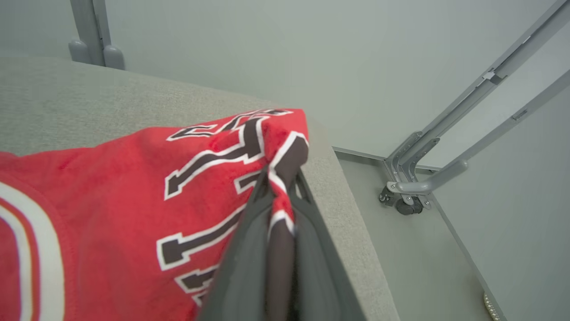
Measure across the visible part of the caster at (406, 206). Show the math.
Real size ≈ 9.2 cm
Endpoints: (396, 208), (421, 204)
Size in the image = √((421 − 396)² + (208 − 204)²) = 25 px
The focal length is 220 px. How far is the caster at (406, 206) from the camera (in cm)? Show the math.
Depth = focal length × real size ÷ size in the image = 220 × 9.2 ÷ 25 = 81.0 cm
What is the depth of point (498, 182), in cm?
62.0
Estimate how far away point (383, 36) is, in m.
0.558
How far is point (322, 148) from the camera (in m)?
0.330
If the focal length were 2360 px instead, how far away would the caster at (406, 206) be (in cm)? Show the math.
Depth = focal length × real size ÷ size in the image = 2360 × 9.2 ÷ 25 = 868.5 cm
